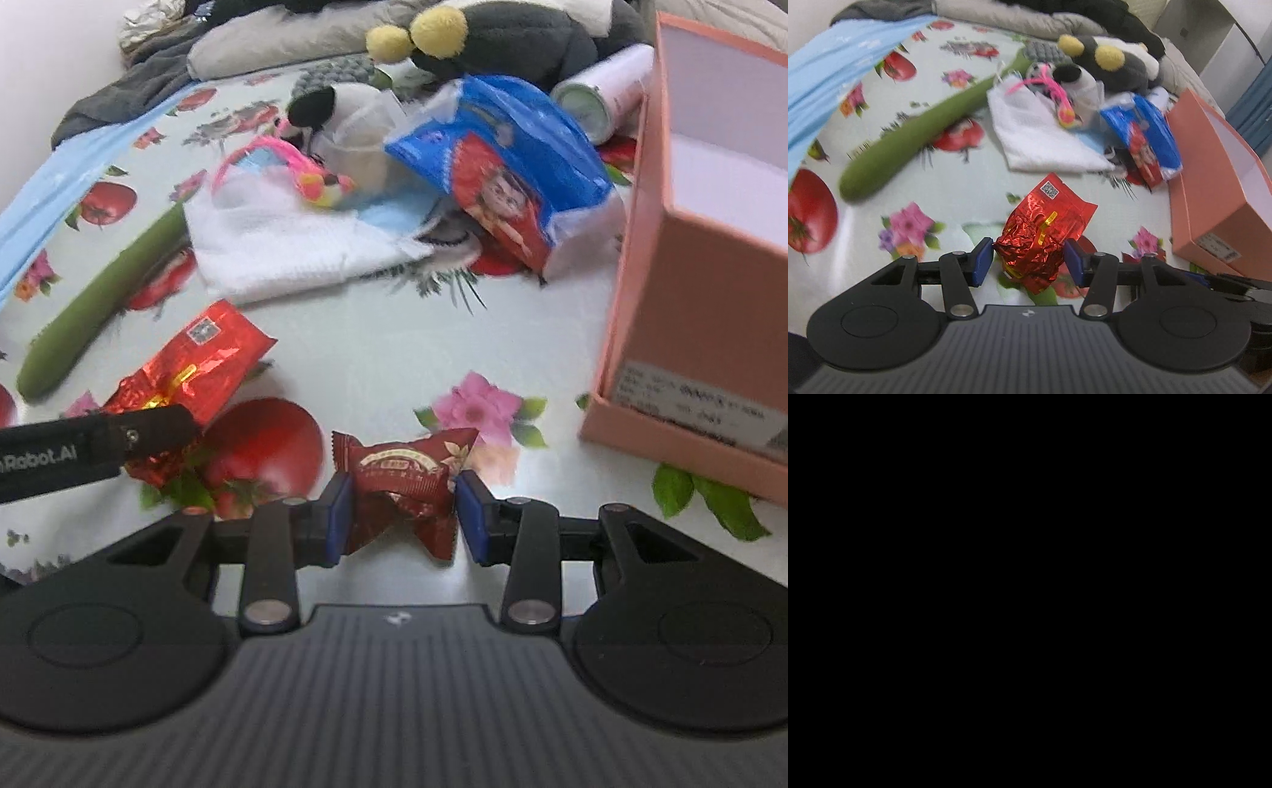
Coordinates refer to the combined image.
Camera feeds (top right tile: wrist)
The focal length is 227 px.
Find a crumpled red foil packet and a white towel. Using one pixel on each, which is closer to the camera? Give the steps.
Crumpled red foil packet: at (1045, 230), depth ≈ 15.4 cm
White towel: at (1039, 133), depth ≈ 26.9 cm
Comparison: 15.4 < 26.9
Closer: crumpled red foil packet
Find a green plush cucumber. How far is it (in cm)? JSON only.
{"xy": [915, 136], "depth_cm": 20.4}
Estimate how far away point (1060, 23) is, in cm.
50.1
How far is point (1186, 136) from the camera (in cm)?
31.8
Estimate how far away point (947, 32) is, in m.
0.400
